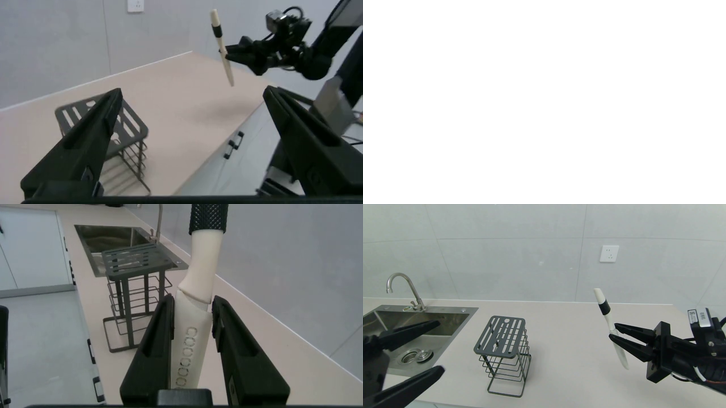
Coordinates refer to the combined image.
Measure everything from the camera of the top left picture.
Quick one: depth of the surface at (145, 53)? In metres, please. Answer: approx. 0.997 metres
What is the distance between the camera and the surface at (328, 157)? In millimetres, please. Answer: approx. 73 millimetres
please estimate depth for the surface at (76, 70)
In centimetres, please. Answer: approx. 74.0 centimetres
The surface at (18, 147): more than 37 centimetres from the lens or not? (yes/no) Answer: yes
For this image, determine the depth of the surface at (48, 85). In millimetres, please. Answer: approx. 683 millimetres
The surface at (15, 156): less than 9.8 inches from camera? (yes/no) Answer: no
